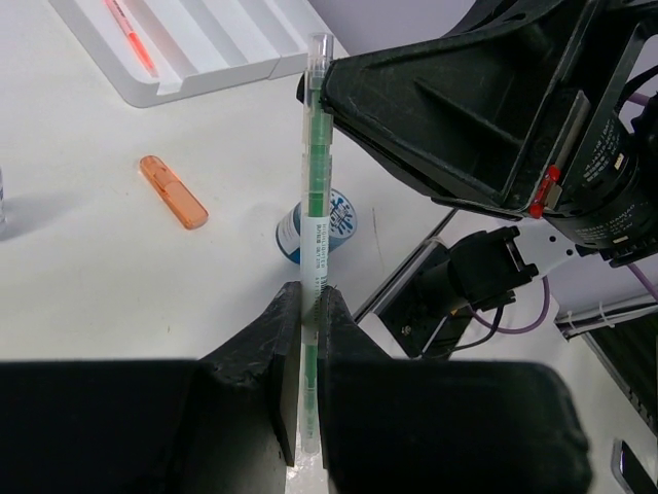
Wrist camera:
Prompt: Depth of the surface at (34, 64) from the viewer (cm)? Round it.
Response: 38 cm or so.

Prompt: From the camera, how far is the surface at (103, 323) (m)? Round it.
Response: Maybe 0.32 m.

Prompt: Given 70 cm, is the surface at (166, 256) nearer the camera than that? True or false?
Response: True

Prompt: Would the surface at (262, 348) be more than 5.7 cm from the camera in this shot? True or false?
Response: True

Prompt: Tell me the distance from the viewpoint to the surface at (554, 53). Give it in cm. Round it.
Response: That's 15 cm.

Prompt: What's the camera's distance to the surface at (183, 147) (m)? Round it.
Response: The camera is 0.43 m from the surface at (183, 147).

